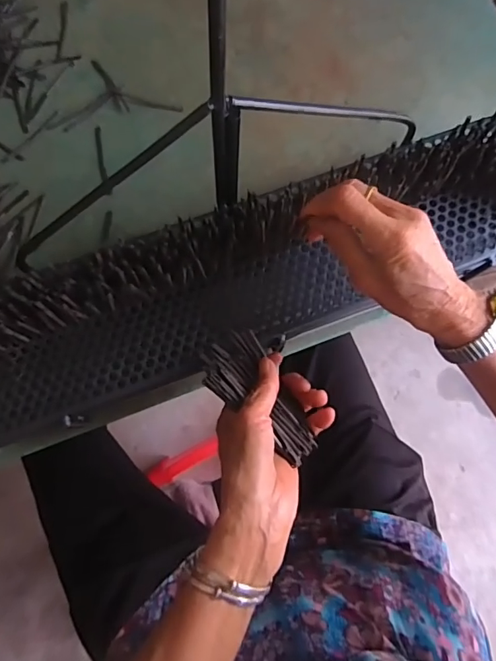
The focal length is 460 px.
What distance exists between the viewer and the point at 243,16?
59.0 cm

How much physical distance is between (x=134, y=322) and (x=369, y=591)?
310mm

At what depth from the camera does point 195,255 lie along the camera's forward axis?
1.357 feet

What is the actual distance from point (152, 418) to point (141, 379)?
0.684 meters

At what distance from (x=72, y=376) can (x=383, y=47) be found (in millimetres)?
564

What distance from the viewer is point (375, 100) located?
1.858ft

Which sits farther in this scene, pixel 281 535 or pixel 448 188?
pixel 448 188

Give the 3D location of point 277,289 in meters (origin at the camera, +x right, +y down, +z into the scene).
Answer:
(0.042, -0.064, 0.669)

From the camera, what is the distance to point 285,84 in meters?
0.568

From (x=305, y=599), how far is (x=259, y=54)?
2.014ft

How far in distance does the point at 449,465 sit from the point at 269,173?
875 millimetres

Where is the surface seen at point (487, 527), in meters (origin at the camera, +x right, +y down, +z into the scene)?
(0.532, 0.431, 1.118)

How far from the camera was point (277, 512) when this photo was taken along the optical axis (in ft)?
1.127

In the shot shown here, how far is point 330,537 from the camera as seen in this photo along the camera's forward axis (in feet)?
1.692

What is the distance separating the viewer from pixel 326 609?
0.413 metres

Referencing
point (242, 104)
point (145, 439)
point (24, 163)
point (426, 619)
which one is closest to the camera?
point (242, 104)

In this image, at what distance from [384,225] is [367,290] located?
56mm

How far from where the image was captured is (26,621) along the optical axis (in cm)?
104.4

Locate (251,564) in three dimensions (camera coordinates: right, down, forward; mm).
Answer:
(1, 156, 334)

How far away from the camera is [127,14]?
58.0 centimetres

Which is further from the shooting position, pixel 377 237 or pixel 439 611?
pixel 439 611

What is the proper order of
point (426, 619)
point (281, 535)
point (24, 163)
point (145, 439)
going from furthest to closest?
1. point (145, 439)
2. point (24, 163)
3. point (426, 619)
4. point (281, 535)

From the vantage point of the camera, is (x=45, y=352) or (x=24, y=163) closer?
(x=45, y=352)
